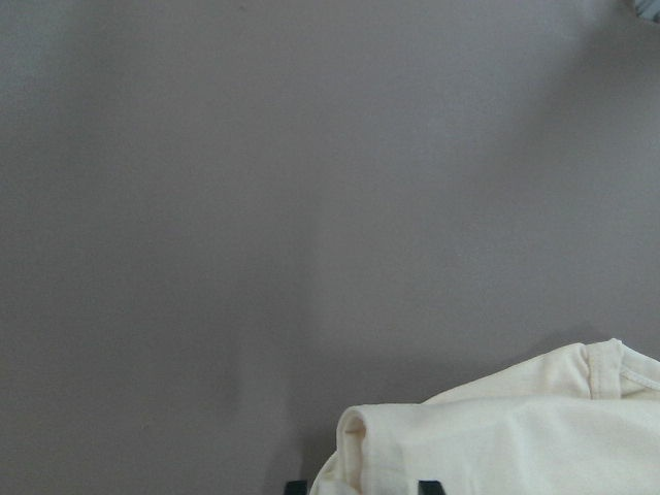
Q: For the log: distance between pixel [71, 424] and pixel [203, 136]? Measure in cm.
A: 14
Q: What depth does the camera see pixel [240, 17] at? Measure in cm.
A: 26
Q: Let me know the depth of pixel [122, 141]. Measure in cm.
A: 23
